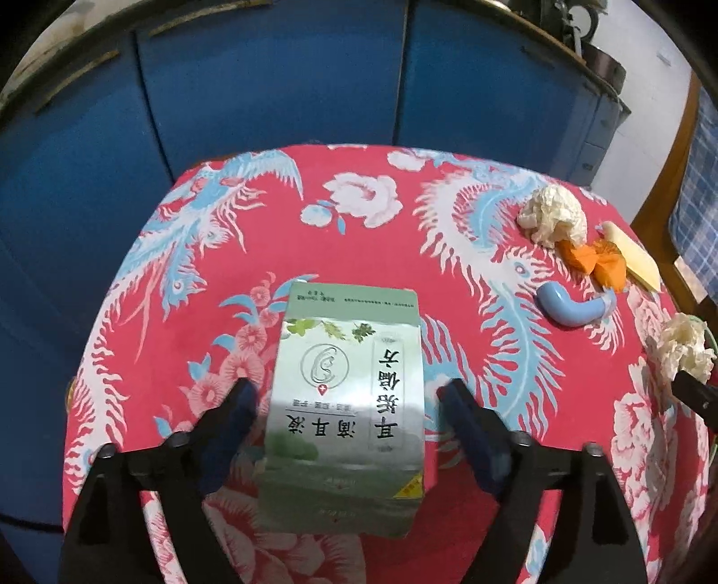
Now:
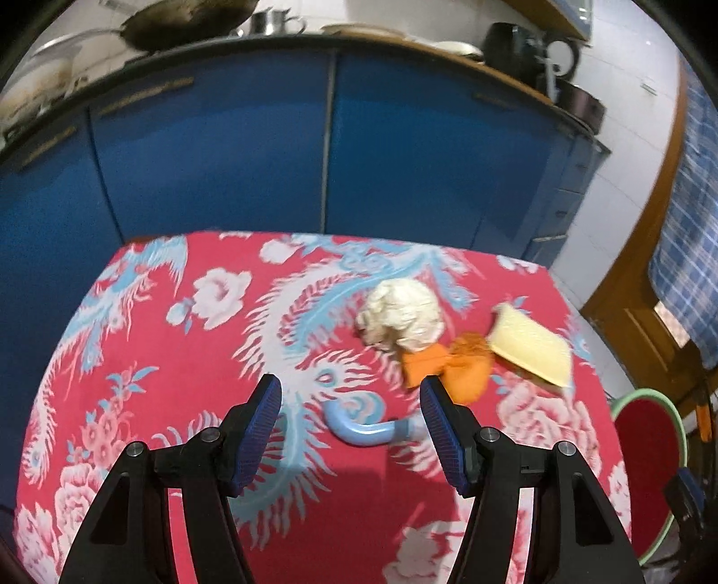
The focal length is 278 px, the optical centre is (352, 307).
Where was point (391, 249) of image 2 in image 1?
[506, 169]
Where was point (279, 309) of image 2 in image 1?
[444, 209]
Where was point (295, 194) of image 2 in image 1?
[368, 126]
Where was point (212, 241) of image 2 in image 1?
[321, 151]
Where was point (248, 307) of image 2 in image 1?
[410, 206]
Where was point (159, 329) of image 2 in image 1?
[299, 232]
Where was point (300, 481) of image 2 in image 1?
[541, 371]
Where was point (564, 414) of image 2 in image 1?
[659, 315]
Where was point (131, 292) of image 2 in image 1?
[226, 204]
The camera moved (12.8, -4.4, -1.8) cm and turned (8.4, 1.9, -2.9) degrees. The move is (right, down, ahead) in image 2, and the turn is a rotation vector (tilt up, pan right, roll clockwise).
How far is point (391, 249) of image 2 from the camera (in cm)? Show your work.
Match in image 1: (506, 169)
Lens distortion: too large to triangulate
Estimated depth ≈ 29.1 cm
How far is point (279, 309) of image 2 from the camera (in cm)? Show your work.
Match in image 1: (444, 209)
Lens distortion: too large to triangulate
Estimated depth ≈ 22.5 cm
